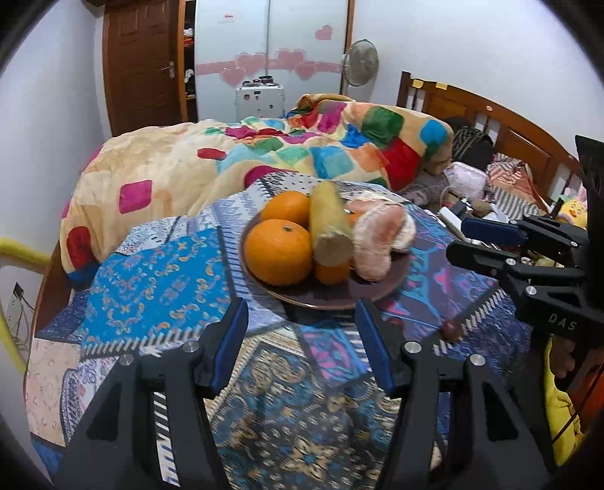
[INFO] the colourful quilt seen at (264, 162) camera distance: 48.8 cm
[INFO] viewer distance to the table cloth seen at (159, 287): 22.2 cm
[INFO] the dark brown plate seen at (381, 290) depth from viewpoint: 20.6 cm
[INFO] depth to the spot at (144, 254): 25.4 cm
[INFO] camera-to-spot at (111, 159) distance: 45.4 cm
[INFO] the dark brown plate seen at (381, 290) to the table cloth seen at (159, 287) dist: 23.6 cm
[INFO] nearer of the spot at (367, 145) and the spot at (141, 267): The spot at (141, 267)
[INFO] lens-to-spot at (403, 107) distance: 140.4 cm
